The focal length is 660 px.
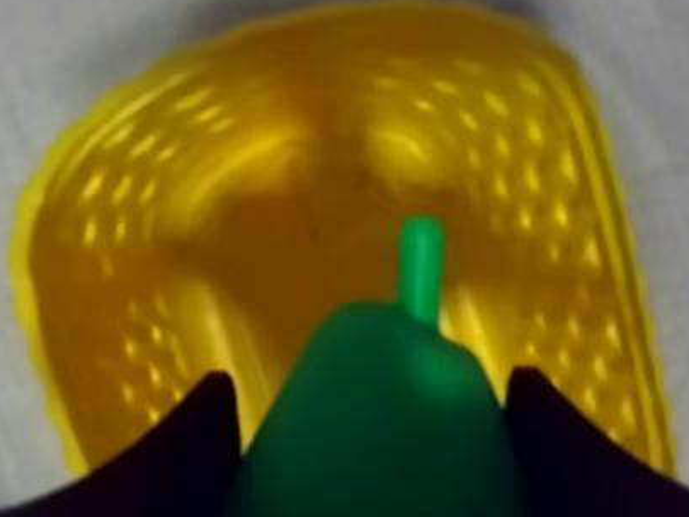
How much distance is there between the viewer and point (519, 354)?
0.27 meters

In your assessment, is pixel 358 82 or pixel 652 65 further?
pixel 652 65

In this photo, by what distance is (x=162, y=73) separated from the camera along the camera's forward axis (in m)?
0.18

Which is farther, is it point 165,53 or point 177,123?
point 165,53

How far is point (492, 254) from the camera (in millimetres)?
270

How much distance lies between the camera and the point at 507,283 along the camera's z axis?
26.8cm

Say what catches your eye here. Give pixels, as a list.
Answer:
- pear (376, 465)

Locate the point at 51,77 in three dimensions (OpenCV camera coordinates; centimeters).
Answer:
(-13.7, -8.3, 27.8)

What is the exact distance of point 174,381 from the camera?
25.6 cm

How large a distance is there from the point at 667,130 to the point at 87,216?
0.848 ft

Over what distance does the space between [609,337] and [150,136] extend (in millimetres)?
170

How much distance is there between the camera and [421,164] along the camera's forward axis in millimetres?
282

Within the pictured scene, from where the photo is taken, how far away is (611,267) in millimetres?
203

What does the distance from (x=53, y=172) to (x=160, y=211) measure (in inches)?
3.55

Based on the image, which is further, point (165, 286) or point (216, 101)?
point (165, 286)

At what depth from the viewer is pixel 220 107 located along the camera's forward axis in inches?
8.99

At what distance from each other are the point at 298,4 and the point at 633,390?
0.21m

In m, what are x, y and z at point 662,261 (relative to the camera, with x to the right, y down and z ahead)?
(0.152, 0.002, 0.292)
